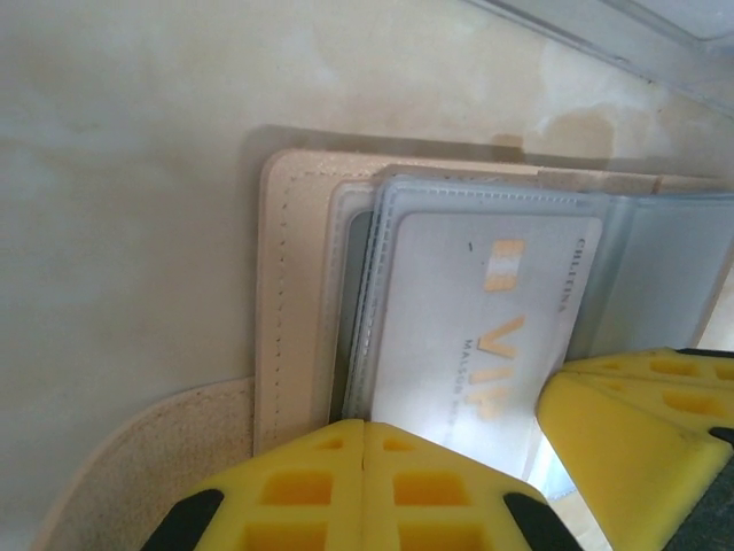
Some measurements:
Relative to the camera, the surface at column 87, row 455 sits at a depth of 75 millimetres.
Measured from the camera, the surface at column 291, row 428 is 89 millimetres away.
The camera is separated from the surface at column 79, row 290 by 66 millimetres.
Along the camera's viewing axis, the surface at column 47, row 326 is 65 millimetres out.
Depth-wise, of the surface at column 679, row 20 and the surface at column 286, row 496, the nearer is the surface at column 286, row 496.
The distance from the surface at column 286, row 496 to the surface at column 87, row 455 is 34 millimetres.
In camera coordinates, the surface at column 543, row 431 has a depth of 114 millimetres.
